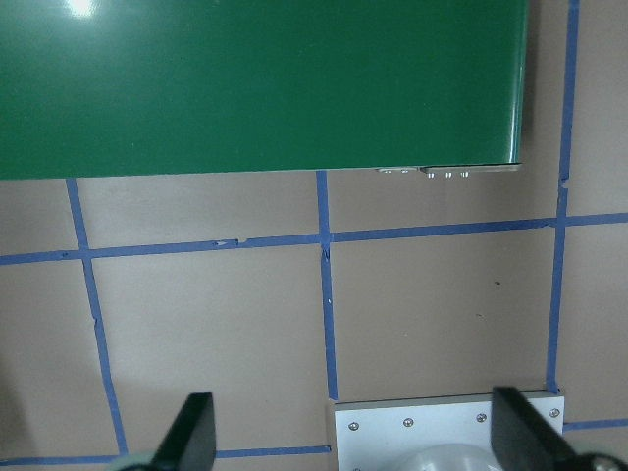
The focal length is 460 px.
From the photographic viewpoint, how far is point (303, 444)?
1.723 ft

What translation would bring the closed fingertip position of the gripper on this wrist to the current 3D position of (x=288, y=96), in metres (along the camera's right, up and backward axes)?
(-0.033, 0.168, -0.202)

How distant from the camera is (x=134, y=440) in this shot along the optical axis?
0.525 m

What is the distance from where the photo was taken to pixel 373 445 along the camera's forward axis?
20.23 inches

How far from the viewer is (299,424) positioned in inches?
20.41

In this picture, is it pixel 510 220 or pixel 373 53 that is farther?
pixel 510 220

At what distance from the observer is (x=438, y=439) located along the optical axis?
51.1cm

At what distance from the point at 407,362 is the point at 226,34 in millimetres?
369

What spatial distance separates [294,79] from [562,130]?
0.265m

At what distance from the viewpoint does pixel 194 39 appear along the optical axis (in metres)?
0.354

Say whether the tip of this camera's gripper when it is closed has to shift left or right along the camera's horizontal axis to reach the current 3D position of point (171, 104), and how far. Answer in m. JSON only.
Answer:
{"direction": "left", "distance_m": 0.127}

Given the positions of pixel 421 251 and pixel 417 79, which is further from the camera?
pixel 421 251

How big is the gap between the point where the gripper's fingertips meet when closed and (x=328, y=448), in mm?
412

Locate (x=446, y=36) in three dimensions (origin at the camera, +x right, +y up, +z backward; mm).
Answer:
(101, 153, -352)

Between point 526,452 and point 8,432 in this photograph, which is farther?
point 8,432

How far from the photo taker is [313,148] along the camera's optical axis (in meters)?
0.371

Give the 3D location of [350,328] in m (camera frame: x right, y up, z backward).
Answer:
(0.037, -0.099, -0.488)

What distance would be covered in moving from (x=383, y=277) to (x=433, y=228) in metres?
0.071

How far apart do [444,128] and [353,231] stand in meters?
0.141

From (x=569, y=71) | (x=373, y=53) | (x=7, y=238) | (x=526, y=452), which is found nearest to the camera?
(x=526, y=452)

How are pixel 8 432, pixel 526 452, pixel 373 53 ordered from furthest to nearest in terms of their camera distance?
1. pixel 8 432
2. pixel 373 53
3. pixel 526 452

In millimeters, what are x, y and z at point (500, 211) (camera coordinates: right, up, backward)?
(184, 24, -455)

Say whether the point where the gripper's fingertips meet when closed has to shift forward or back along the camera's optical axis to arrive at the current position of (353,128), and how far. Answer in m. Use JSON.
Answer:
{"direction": "forward", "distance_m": 0.207}

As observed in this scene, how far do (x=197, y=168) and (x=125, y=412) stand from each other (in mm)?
315

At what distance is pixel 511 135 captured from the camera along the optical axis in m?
0.367

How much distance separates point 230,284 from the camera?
1.561 ft

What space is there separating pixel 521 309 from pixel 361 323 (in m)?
0.169
